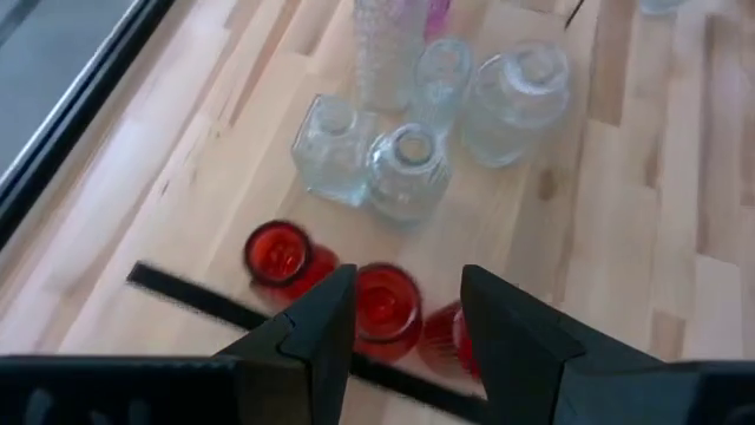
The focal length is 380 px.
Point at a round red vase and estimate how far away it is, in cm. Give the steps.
Location: (389, 301)
Edge pixels: (388, 363), (390, 265)
Span in the image = sqrt((390 - 388)^2 + (363 - 265)^2) = 98 px
Real span ≈ 5.5 cm
Distance from the camera = focal length * real span / span in the image = 380 * 5.5 / 98 = 21.3 cm
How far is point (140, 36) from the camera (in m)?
0.427
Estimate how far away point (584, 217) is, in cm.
38.4
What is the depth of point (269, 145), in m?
0.395
